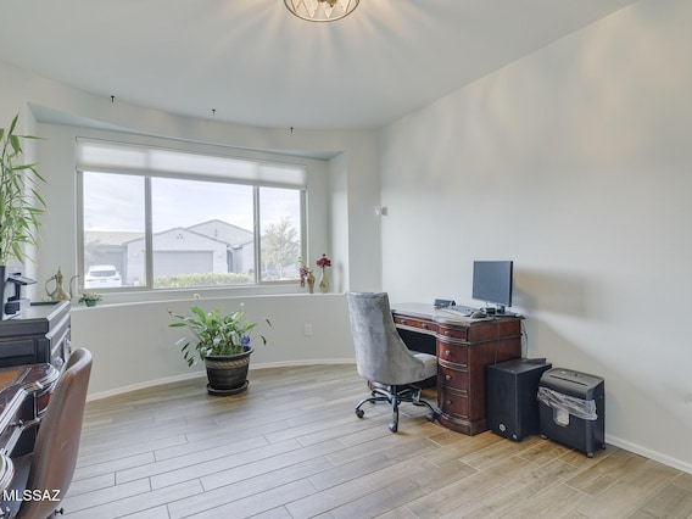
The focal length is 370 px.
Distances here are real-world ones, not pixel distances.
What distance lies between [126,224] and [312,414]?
9.27 feet

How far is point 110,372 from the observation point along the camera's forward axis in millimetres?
3550

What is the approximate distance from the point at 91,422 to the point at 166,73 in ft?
9.57

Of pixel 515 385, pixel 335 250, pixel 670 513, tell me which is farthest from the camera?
pixel 335 250

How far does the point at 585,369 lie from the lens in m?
2.64

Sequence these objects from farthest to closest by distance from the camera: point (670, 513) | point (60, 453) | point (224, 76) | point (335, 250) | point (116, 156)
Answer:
point (335, 250) → point (116, 156) → point (224, 76) → point (670, 513) → point (60, 453)

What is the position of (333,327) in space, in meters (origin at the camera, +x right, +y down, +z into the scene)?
(-0.16, 0.84, 4.59)

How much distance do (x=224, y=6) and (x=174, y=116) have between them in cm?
203

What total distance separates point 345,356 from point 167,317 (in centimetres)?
209

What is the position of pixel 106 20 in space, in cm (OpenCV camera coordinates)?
(-156, -156, 240)

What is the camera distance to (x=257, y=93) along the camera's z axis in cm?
352

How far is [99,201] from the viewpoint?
3.84 metres

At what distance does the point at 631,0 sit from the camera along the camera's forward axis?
92.0 inches

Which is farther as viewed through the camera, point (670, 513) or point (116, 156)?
point (116, 156)

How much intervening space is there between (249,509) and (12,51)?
3.58 meters

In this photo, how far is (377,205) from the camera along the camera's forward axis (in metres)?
4.69

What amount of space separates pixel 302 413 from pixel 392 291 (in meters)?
1.89

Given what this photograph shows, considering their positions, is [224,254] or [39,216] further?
[224,254]

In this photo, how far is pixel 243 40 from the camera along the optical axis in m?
2.67

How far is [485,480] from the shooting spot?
2.13m

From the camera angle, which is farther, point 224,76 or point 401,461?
point 224,76

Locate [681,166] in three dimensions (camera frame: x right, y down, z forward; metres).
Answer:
(2.00, -0.55, 2.21)

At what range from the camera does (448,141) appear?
146 inches
